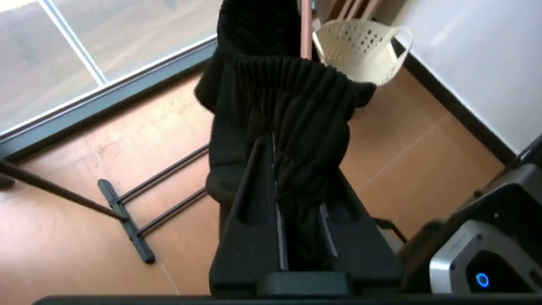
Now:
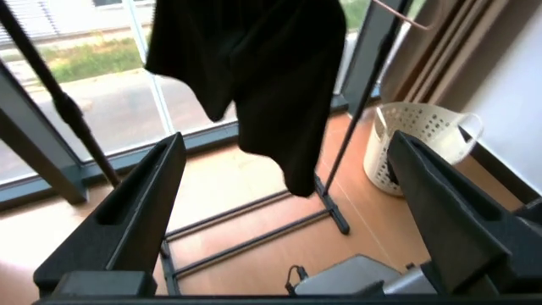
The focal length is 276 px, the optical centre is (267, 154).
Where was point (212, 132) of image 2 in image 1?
[143, 77]
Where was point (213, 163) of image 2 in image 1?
[149, 113]
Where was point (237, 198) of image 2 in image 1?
[184, 147]
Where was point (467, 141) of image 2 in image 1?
[398, 55]
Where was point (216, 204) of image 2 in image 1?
[163, 157]
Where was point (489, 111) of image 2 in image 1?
[418, 19]
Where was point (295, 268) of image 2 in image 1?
hidden
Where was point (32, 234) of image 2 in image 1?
out of view
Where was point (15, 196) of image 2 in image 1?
out of view
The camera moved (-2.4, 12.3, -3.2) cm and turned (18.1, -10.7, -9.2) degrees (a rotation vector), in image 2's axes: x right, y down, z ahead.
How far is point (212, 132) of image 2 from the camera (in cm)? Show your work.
Same point in image 1: (143, 77)
Lens distortion: small
Without the rotation = (143, 77) rotated by (-18.1, 10.7, 9.2) degrees = (210, 155)
Parallax in y = 155 - 132 = 23 px
Pixels from centre = 155 - 154 = 1 px
Depth = (focal length · move down - pixels from centre · move ahead) / parallax = (276 · 12.3 - 1 · (-3.2)) / 23 = (3394.8 - (-3.2)) / 23 = 3398 / 23 = 147.7 cm
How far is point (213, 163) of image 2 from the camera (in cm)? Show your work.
Same point in image 1: (149, 113)
Lens distortion: small
Without the rotation = (149, 113) rotated by (-18.1, 10.7, 9.2) degrees = (207, 187)
Parallax in y = 187 - 163 = 24 px
Pixels from centre = 187 - 154 = 33 px
Depth = (focal length · move down - pixels from centre · move ahead) / parallax = (276 · 12.3 - 33 · (-3.2)) / 24 = (3394.8 - (-105.6)) / 24 = 3500.4 / 24 = 145.8 cm
